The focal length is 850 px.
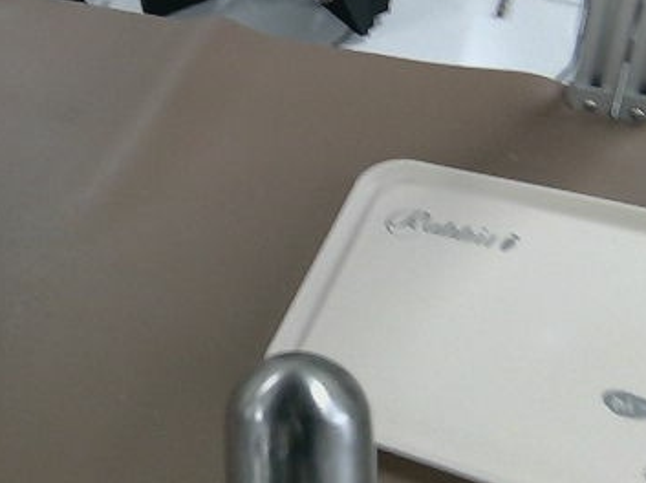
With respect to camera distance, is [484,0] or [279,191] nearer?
[279,191]

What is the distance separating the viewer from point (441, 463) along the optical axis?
48.1cm

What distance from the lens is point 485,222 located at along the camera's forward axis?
597 mm

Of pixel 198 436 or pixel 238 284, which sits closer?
pixel 198 436

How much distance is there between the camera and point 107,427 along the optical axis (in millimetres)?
515

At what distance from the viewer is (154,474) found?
49.4 centimetres

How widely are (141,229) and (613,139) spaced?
0.351 metres

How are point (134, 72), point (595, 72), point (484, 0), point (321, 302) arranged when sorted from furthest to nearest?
1. point (484, 0)
2. point (134, 72)
3. point (595, 72)
4. point (321, 302)

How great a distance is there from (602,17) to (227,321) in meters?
0.329

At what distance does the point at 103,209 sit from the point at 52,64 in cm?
20.8

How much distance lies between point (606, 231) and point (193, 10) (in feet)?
1.898

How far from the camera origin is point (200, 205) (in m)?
0.631

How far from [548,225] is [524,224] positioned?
0.050ft

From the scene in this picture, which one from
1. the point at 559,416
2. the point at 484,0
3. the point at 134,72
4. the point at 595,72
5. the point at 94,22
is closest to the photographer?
the point at 559,416

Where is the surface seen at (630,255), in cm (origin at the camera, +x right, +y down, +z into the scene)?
(19.6, 0.8, 57.0)

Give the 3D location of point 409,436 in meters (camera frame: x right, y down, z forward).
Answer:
(0.048, 0.111, 0.499)

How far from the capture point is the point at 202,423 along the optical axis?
1.683 ft

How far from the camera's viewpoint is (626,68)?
0.618m

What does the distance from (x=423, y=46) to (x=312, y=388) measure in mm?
808

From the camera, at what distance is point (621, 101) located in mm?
640

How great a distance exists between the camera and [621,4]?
1.909 ft

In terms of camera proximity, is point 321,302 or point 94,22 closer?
point 321,302

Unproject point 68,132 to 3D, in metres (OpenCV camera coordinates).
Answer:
(-0.216, -0.092, 0.699)
